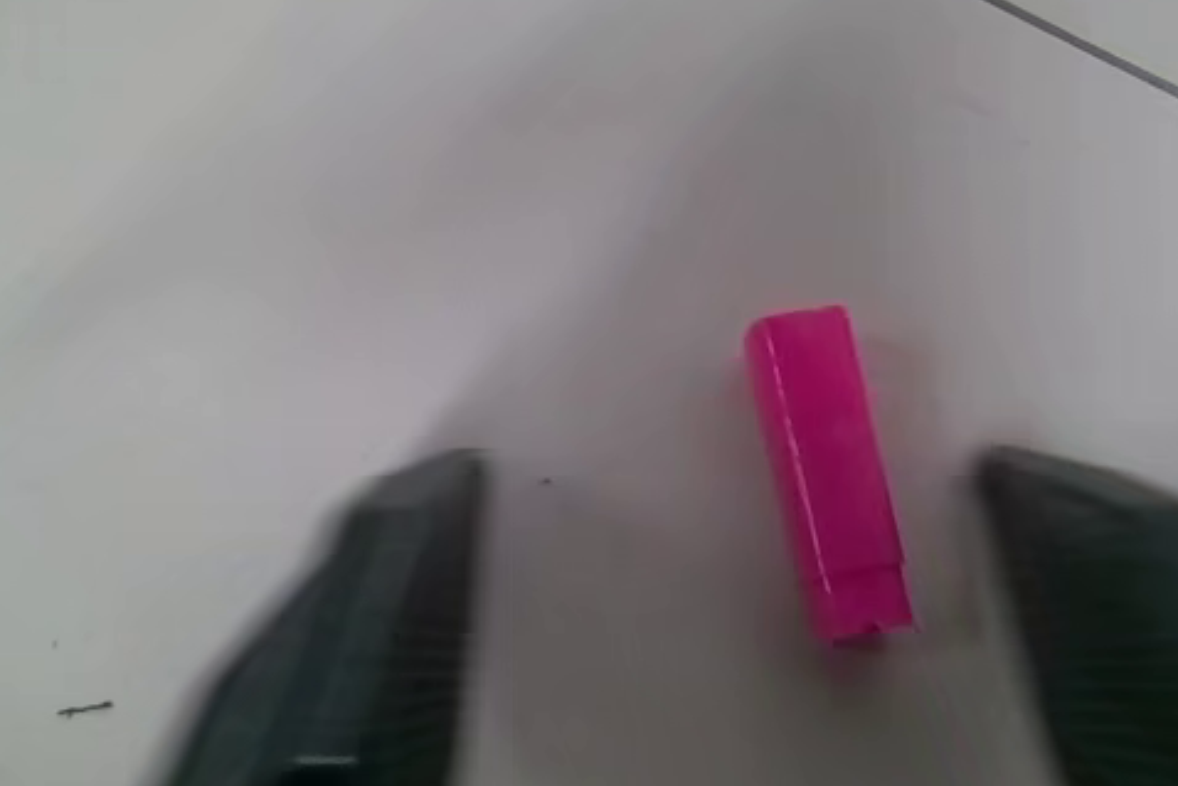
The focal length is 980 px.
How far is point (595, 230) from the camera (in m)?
0.114
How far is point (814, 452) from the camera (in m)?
0.093
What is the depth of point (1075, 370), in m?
0.109
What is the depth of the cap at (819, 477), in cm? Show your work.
Actual size ≈ 1.0 cm
Endpoints: (776, 487), (882, 463)
Apparent size = √((882 - 776)² + (487 - 463)²) = 109 px
Distance from the camera = focal length × actual size / apparent size = 980 × 1.0 / 109 = 9.0 cm
